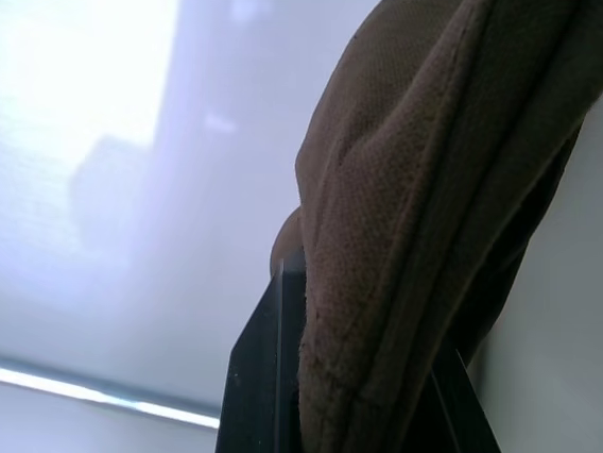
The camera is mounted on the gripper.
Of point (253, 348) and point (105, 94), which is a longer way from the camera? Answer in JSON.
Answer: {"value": "point (105, 94)"}
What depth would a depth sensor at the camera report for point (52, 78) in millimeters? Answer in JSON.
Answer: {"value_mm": 551}
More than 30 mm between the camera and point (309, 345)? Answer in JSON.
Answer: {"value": true}
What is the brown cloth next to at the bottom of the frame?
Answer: It's between the dark gripper fingers, partly covering them.
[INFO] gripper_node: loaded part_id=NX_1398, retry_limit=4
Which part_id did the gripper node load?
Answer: The part_id loaded was NX_1398.
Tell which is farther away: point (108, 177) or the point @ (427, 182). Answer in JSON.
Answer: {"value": "point (108, 177)"}
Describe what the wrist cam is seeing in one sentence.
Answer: A close-up of brown fabric with a stitched seam in front of dark gripper-like parts, against a pale, shiny surface with a bright glare at the upper left.
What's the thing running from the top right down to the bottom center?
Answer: It's a piece of brown woven fabric with a seam along it.
